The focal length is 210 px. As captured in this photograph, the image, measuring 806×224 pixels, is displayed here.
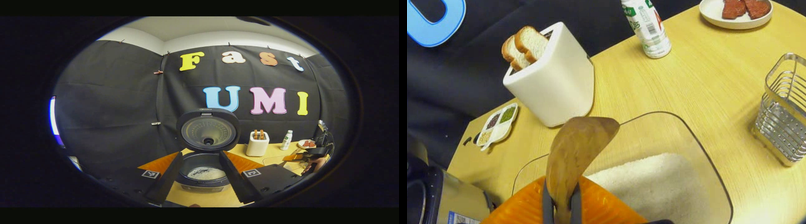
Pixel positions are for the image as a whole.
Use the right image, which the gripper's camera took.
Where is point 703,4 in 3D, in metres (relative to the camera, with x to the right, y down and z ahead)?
(0.296, -0.317, 0.435)

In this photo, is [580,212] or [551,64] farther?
[551,64]

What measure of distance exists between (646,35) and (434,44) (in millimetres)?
683

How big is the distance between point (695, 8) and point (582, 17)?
1.240 feet

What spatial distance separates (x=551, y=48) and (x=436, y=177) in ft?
1.061

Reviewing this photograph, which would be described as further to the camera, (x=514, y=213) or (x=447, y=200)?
(x=447, y=200)

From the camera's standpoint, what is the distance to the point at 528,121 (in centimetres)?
48.4

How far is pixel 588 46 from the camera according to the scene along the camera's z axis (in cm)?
64.2

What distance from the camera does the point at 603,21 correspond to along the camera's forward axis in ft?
1.931

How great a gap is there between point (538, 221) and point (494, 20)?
64.9 centimetres

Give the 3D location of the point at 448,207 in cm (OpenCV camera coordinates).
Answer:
(-19.5, 16.0, 17.5)

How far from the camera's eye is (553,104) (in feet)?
1.212

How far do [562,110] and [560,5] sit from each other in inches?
15.46

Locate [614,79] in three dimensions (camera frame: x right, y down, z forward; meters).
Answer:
(0.021, -0.085, 0.469)

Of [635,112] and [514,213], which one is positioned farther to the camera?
[635,112]

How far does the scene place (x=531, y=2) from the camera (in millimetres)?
488

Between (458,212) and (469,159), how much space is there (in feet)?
1.140

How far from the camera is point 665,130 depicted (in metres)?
0.316

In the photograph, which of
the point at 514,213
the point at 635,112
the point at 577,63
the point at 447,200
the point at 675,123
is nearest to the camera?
the point at 514,213

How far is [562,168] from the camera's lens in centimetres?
10.5

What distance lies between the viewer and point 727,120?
268 millimetres

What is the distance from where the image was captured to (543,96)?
35.3 centimetres

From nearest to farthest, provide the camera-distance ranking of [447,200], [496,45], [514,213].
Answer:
1. [514,213]
2. [447,200]
3. [496,45]
